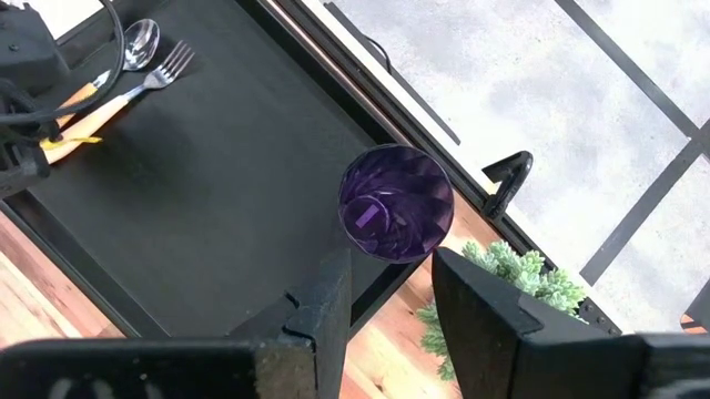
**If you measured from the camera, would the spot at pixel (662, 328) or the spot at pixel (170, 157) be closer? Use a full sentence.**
From the camera's viewpoint, the closer of the spot at pixel (662, 328) and the spot at pixel (170, 157) is the spot at pixel (170, 157).

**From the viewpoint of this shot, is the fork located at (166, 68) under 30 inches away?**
Yep

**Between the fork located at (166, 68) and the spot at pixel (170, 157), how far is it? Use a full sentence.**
The distance from the spot at pixel (170, 157) to the fork located at (166, 68) is 4 inches.

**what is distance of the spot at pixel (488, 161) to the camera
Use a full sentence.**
Seen from the camera, the spot at pixel (488, 161) lies at a depth of 54 inches.

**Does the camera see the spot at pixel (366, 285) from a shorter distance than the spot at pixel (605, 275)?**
Yep

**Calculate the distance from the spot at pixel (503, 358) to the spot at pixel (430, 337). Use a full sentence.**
Measured in 3D, the distance from the spot at pixel (503, 358) to the spot at pixel (430, 337) is 12 inches.

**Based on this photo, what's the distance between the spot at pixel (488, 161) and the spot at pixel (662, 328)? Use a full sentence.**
Taking depth into account, the spot at pixel (488, 161) and the spot at pixel (662, 328) are 37 inches apart.

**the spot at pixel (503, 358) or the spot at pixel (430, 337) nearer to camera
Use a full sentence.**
Between the spot at pixel (430, 337) and the spot at pixel (503, 358), the nearer to the camera turns out to be the spot at pixel (503, 358).

